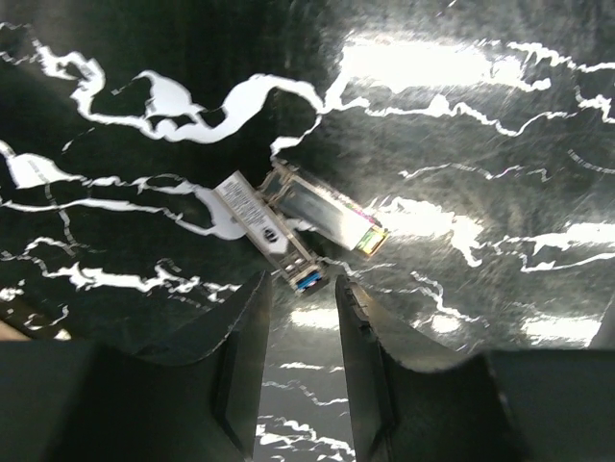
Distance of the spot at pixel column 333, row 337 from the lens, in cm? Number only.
18.0
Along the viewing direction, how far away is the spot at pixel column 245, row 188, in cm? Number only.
14.2
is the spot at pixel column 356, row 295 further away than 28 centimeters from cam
No.
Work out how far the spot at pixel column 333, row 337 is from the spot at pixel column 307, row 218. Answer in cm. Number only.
6.4
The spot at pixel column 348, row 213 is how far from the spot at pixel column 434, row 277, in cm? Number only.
5.2
